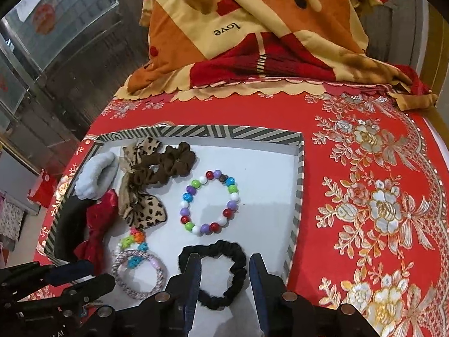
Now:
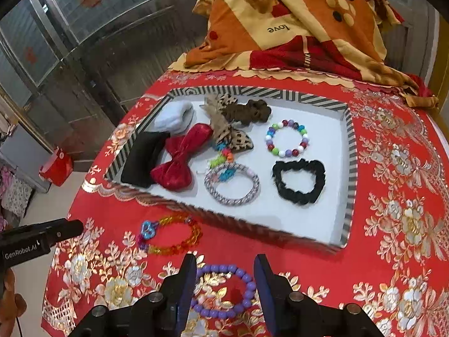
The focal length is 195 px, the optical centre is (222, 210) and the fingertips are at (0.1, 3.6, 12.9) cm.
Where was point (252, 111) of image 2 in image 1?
[166, 166]
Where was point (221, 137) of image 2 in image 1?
[126, 213]
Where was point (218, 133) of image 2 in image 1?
[123, 208]
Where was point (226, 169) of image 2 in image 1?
[132, 257]
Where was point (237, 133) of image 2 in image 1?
[148, 200]
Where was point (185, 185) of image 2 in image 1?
[96, 273]
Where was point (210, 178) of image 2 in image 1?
[119, 264]
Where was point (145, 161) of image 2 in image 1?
[68, 237]
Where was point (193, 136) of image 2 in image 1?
[103, 209]
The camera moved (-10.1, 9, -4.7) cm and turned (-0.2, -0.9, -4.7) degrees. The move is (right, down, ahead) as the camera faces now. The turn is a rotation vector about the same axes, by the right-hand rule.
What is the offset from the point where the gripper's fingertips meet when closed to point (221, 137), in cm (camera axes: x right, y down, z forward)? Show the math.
In image 1: (126, 213)
Lens distortion: too large to triangulate
Estimated depth ≈ 24.0 cm
Right of the camera ≈ 0.0 cm
Down from the camera ≈ -9.5 cm
Offset = (right, down, depth) - fingertips = (0.0, -9.5, 24.0) - (0.1, 3.6, 12.9) = (-0.1, -13.1, 11.1) cm
Would the fingertips close on that exact spot? no
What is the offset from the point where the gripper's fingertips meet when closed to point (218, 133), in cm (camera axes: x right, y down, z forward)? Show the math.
In image 1: (123, 208)
Lens distortion: too large to triangulate
Estimated depth ≈ 24.1 cm
Right of the camera ≈ -0.4 cm
Down from the camera ≈ -10.0 cm
Offset = (right, down, depth) - fingertips = (-0.4, -10.0, 24.1) - (0.1, 3.6, 12.9) = (-0.5, -13.6, 11.2) cm
Would the fingertips close on that exact spot? no
